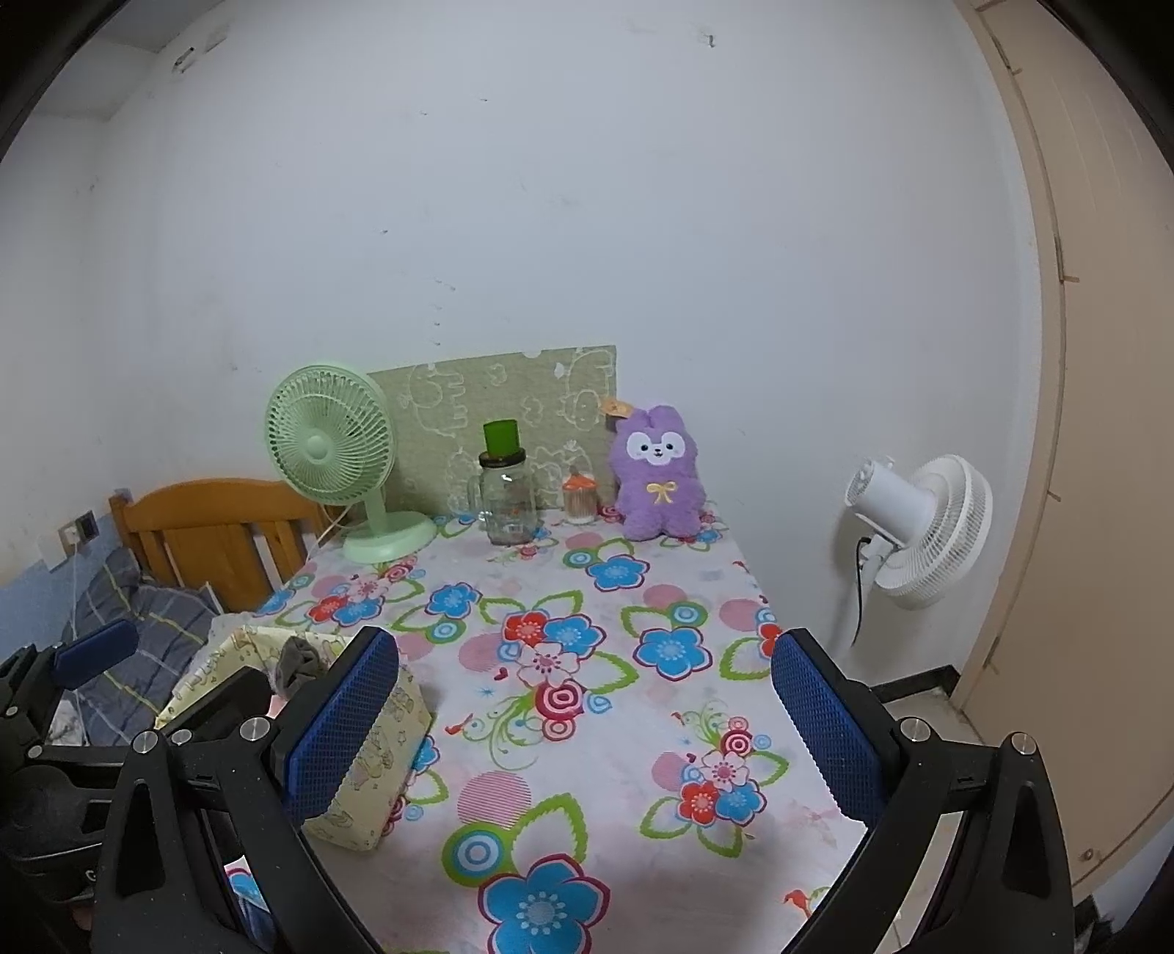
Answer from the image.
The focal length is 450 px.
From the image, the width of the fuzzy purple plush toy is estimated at 0.122 meters.
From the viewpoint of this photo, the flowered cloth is 0.304 meters away.
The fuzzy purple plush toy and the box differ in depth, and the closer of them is the box.
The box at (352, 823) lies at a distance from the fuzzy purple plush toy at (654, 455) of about 0.611 meters.
